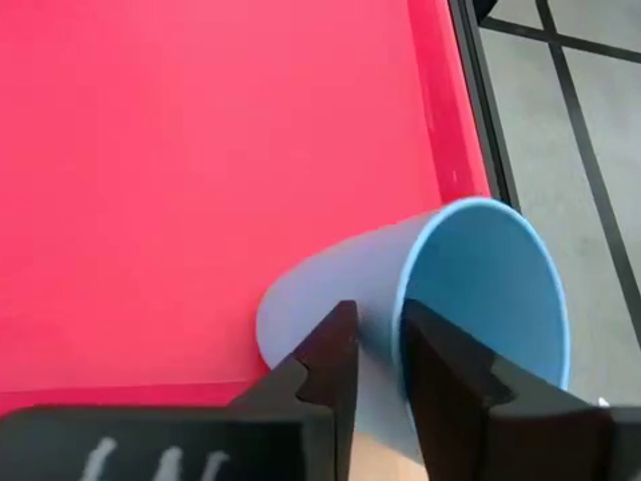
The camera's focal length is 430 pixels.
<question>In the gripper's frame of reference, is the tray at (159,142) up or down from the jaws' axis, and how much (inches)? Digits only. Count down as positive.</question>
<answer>-1.0</answer>
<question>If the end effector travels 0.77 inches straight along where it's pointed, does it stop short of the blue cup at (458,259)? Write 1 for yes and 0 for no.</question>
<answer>1</answer>
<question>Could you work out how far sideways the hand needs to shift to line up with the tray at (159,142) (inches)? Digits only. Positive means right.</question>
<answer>-4.0</answer>
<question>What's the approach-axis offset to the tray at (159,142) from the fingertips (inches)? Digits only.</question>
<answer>5.3</answer>
